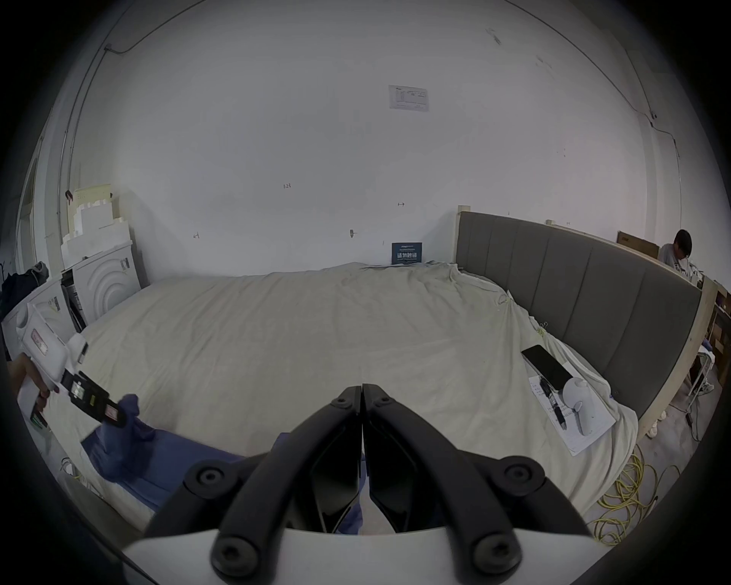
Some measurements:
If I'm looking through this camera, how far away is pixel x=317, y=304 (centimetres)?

73.5 centimetres

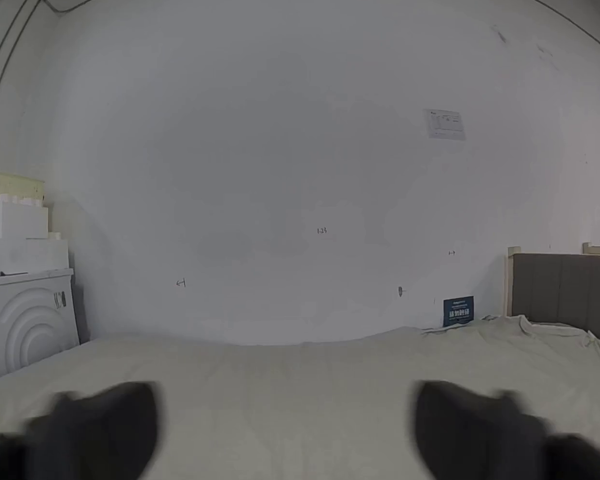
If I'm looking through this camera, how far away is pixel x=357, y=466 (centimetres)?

35.3 centimetres

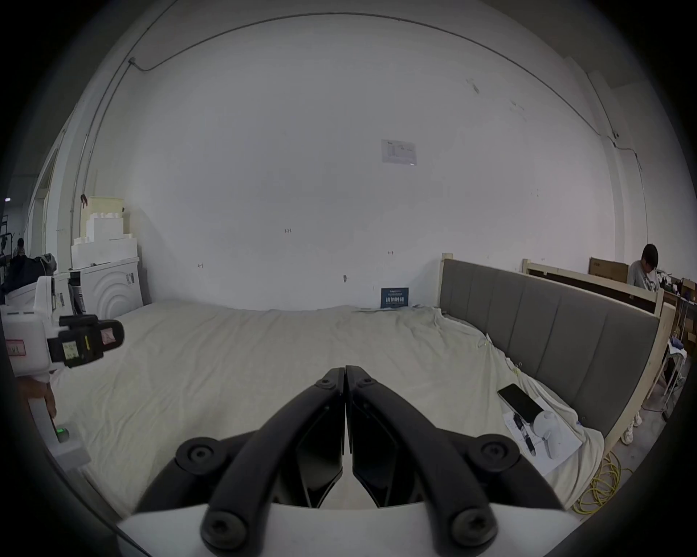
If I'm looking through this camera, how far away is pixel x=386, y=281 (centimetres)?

125.4 centimetres

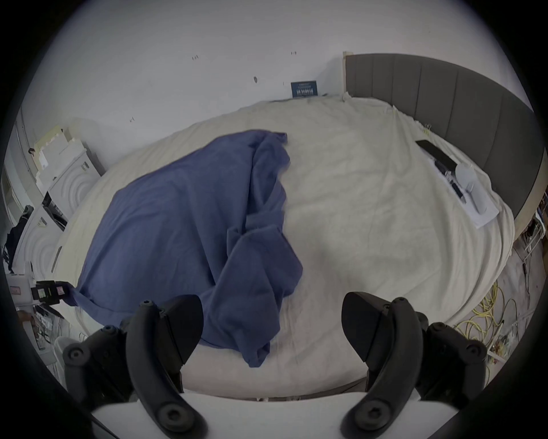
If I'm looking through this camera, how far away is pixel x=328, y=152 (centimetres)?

31.9 centimetres

